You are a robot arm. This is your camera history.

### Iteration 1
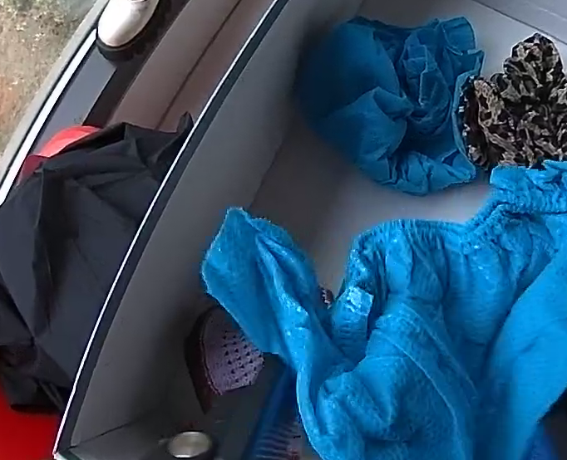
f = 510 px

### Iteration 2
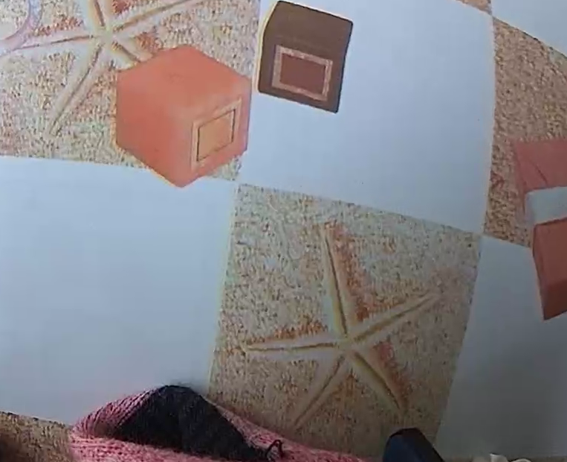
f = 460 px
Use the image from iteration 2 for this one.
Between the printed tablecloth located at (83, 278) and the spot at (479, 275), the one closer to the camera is the printed tablecloth located at (83, 278).
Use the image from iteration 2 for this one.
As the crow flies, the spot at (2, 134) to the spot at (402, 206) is 94 mm.
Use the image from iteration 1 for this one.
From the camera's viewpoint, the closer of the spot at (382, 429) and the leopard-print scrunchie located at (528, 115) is the spot at (382, 429).
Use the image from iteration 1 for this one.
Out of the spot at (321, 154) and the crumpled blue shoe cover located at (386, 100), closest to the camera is the crumpled blue shoe cover located at (386, 100).
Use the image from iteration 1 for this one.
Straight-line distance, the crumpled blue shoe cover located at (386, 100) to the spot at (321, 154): 57 mm.
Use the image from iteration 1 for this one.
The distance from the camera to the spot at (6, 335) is 437 mm.
